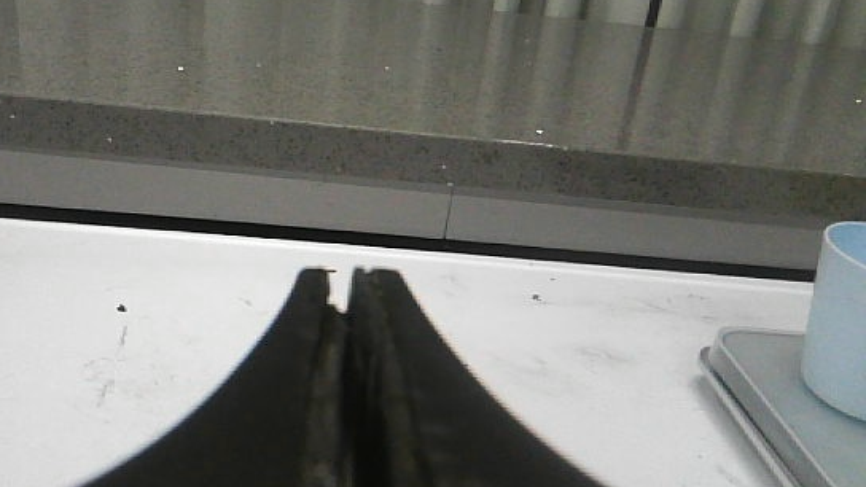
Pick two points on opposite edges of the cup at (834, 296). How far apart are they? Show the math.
Actual size ≈ 9.2 cm
Endpoints: (834, 225), (834, 406)
Size in pixels = 406 − 225 = 181 px
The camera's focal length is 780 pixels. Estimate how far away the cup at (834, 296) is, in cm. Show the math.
Depth = focal length × actual size / size in pixels = 780 × 9.2 / 181 = 39.6 cm
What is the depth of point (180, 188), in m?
0.590
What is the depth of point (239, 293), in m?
0.518
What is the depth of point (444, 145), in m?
0.578
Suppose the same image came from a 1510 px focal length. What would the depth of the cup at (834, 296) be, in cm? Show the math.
Depth = focal length × actual size / size in pixels = 1510 × 9.2 / 181 = 76.8 cm
